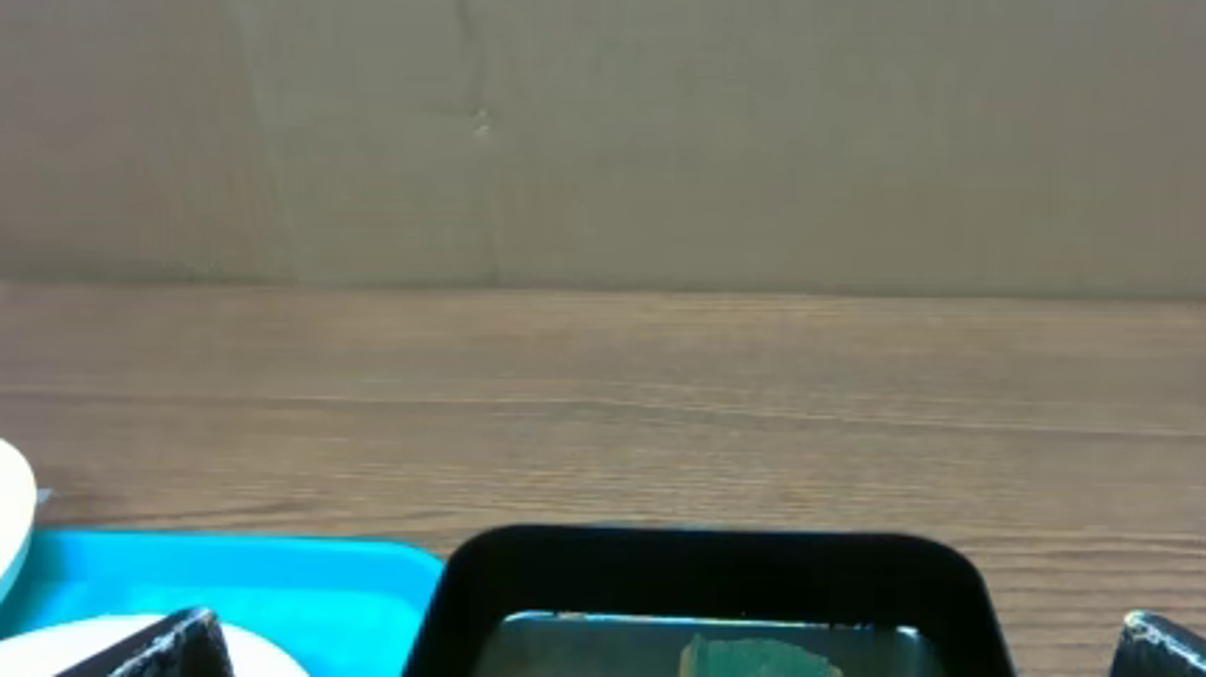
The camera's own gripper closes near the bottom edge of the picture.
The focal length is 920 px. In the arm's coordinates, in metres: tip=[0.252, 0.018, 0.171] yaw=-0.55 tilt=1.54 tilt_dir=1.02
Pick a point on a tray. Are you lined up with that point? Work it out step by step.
Tray: at (324, 594)
Where the gripper would land, going straight down: below the image
Gap right in the image ≈ -0.142 m
Gap up in the image ≈ 0.212 m
Image right, in the arm's axes = (cos(yaw), sin(yaw)) = (cos(-0.55), sin(-0.55)) = (0.853, -0.523)
Image up, in the arm's axes = (-sin(yaw), cos(yaw)) = (0.523, 0.853)
Move = gap right · image right + gap up · image up = -0.142 · (0.853, -0.523) + 0.212 · (0.523, 0.853) = (-0.010, 0.255) m
Target = tip + move = (0.252, 0.018) + (-0.010, 0.255) = (0.242, 0.273) m
Distance to move = √((-0.010)² + 0.255²) = 0.255 m
Lined up (within 0.02 m)? 0.255 ≥ 0.02, so no
